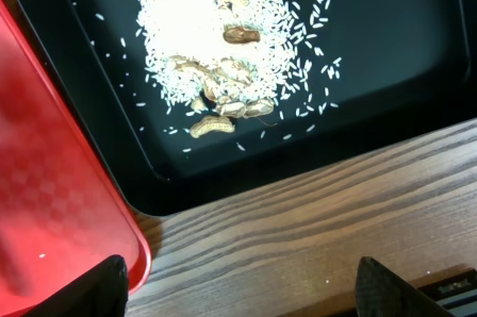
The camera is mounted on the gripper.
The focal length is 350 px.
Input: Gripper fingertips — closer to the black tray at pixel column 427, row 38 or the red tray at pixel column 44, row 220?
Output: The black tray
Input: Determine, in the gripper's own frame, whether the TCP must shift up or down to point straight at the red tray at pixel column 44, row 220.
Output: Down
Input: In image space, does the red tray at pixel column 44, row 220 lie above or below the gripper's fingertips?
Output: Above
